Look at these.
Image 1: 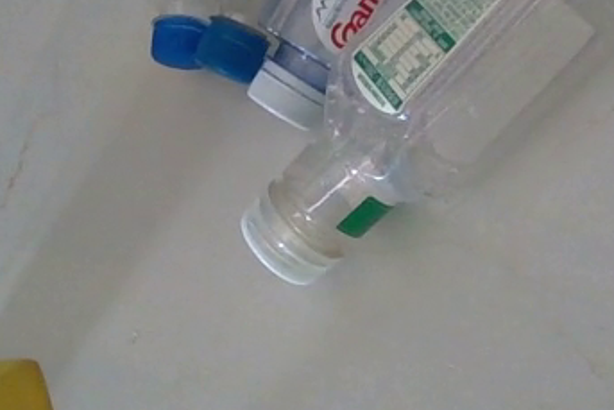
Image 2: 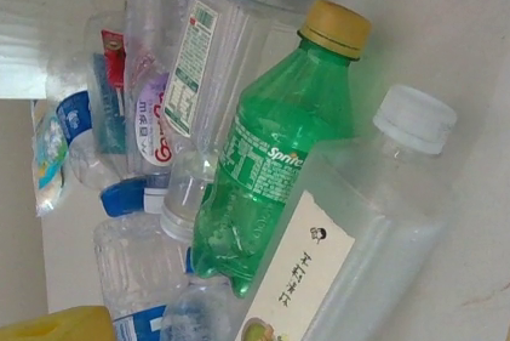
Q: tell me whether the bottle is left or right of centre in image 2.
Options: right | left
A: right
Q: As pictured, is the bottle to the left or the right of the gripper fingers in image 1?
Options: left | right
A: right
